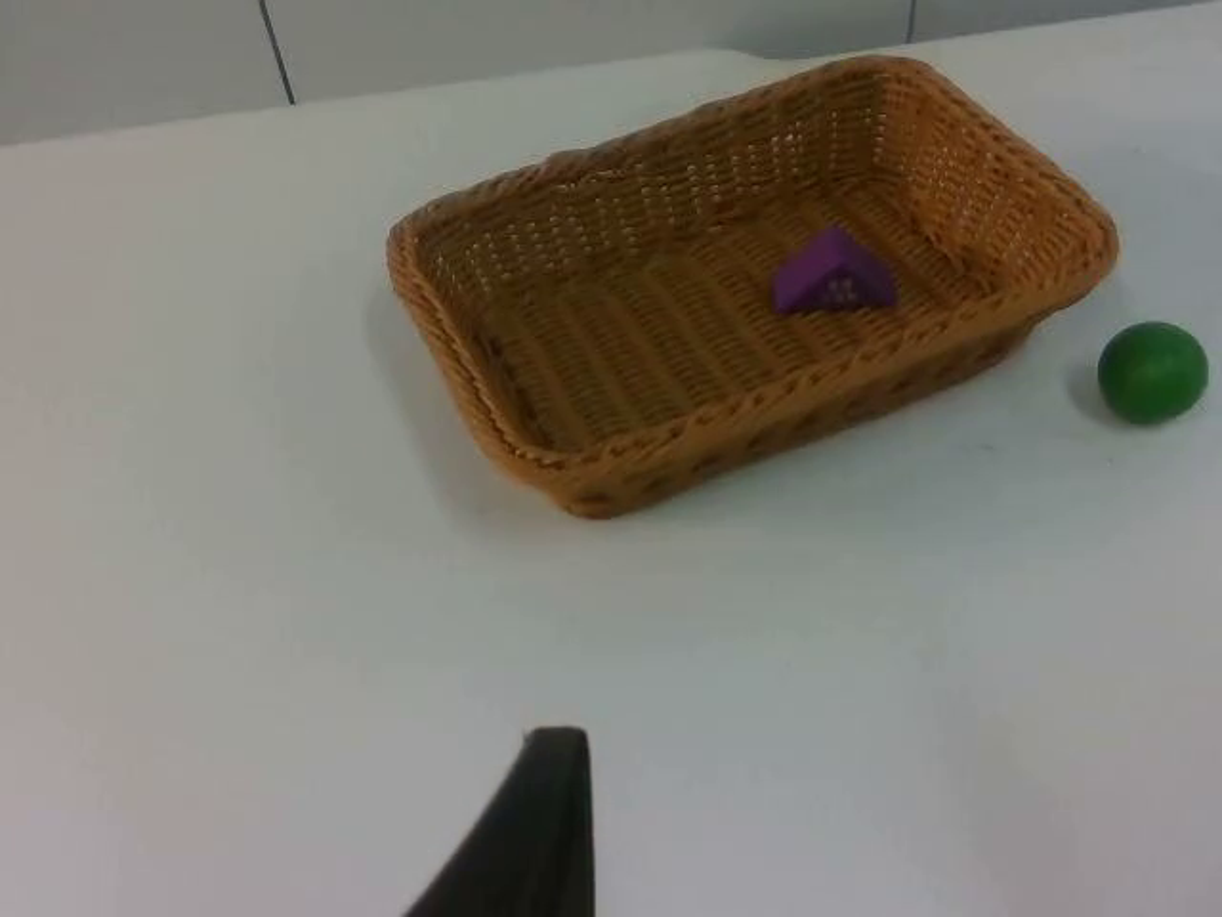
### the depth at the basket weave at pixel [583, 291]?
Estimated at 619 mm.

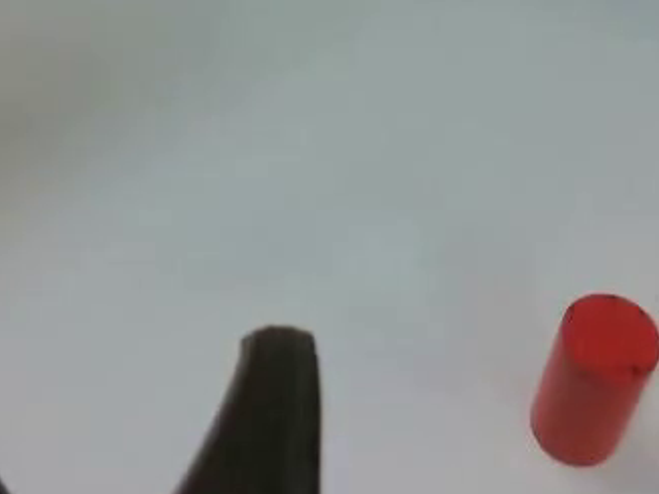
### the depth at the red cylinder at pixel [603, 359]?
Estimated at 360 mm.

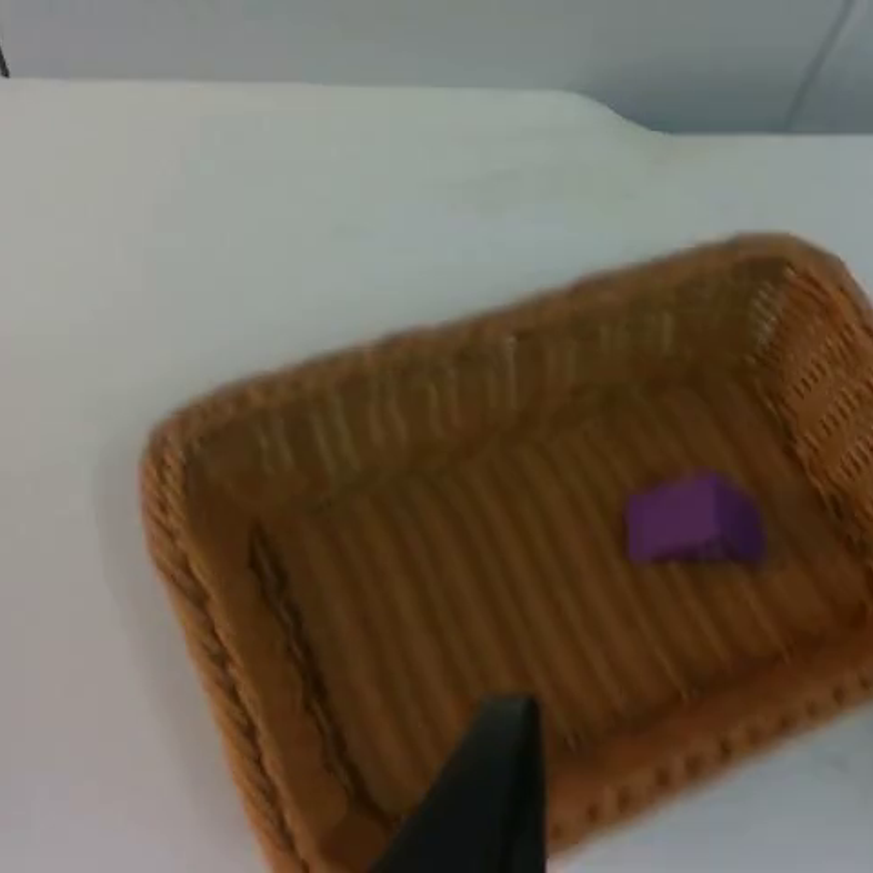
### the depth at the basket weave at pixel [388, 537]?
Estimated at 466 mm.

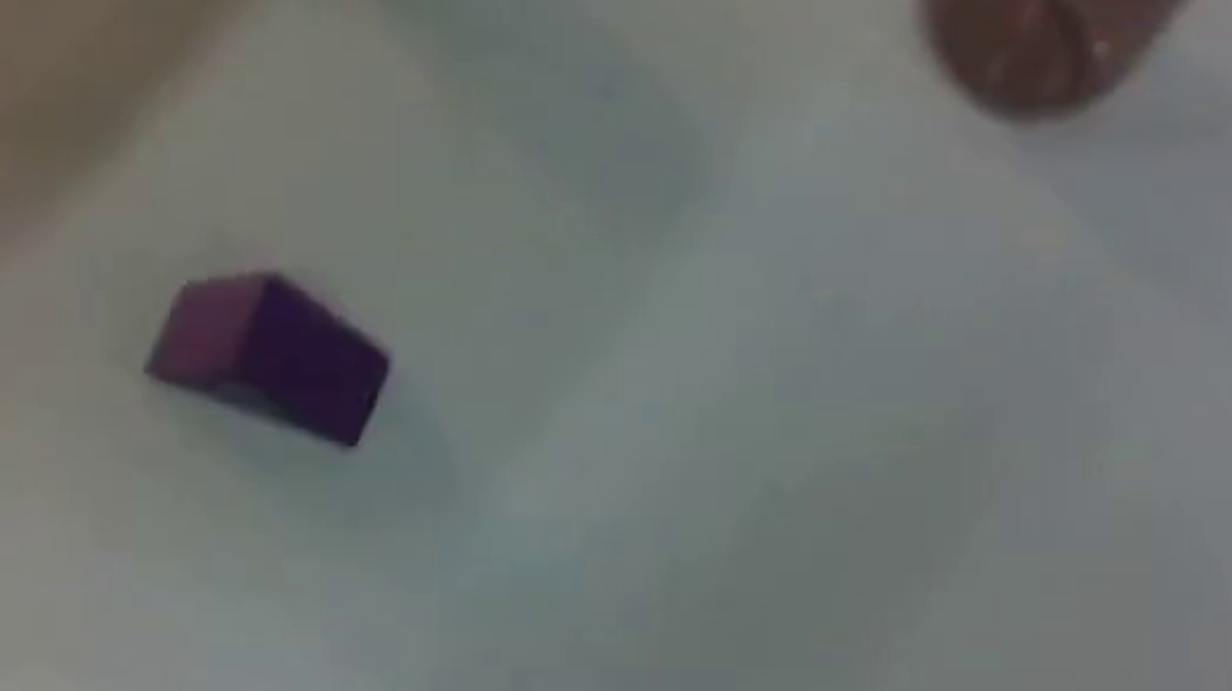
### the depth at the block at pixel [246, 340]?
Estimated at 337 mm.

